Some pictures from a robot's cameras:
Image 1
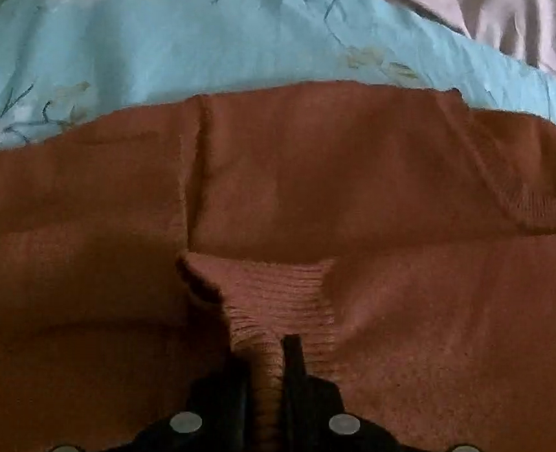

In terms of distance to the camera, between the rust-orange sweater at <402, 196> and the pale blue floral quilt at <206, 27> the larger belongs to the pale blue floral quilt.
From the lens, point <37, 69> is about 21.2 cm away.
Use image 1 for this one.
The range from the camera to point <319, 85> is 22.6 cm.
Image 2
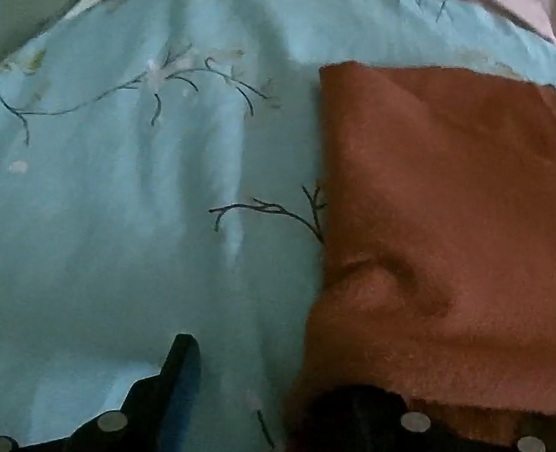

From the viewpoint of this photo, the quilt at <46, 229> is 16.9 cm away.
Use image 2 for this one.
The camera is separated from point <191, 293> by 15.6 cm.
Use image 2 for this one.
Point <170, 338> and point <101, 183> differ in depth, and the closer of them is point <170, 338>.
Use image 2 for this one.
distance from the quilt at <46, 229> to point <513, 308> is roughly 20.9 cm
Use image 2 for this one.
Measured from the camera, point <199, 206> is 18.4 cm away.
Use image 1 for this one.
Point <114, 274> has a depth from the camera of 13.5 cm.
